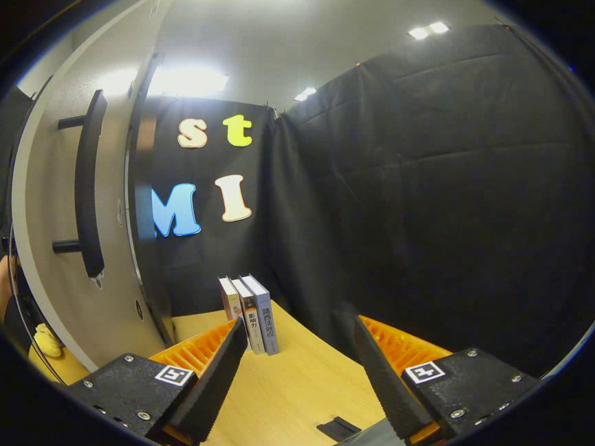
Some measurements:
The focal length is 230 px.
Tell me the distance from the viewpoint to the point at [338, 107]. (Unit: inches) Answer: I'd say 33.4 in.
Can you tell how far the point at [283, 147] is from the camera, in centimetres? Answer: It's 126.8 cm away.
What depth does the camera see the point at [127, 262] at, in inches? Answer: Around 11.9 in.
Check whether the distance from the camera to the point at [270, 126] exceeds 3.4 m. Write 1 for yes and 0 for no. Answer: 0
